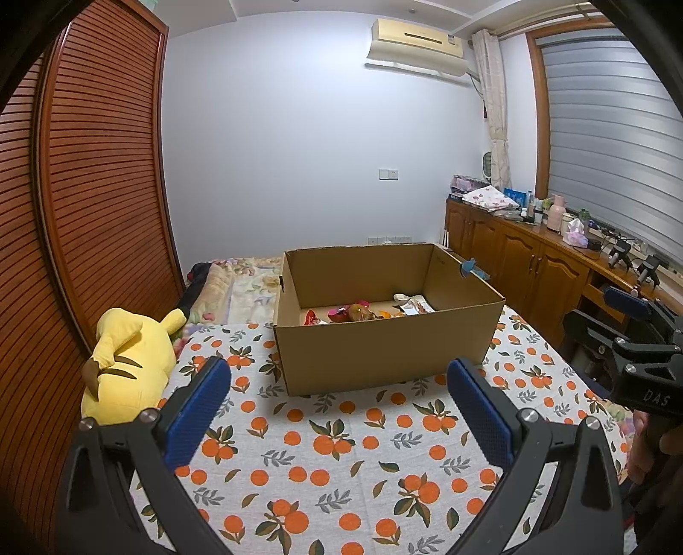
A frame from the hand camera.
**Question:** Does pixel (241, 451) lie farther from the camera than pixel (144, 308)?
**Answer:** No

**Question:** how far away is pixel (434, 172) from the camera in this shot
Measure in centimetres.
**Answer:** 208.1 cm

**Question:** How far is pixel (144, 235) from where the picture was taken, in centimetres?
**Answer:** 83.7 cm

